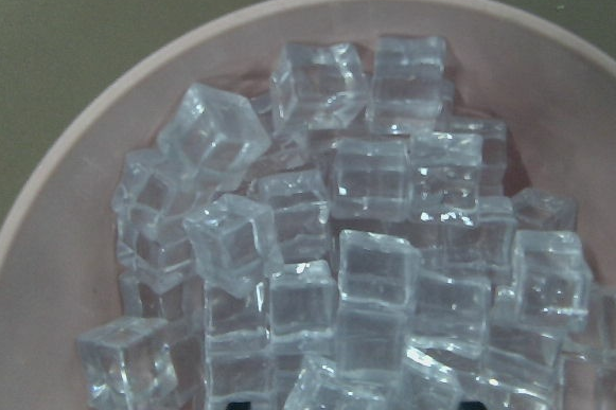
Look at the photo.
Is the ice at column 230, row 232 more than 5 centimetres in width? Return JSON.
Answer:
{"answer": false}
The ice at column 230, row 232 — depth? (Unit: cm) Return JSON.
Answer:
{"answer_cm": 15.4}
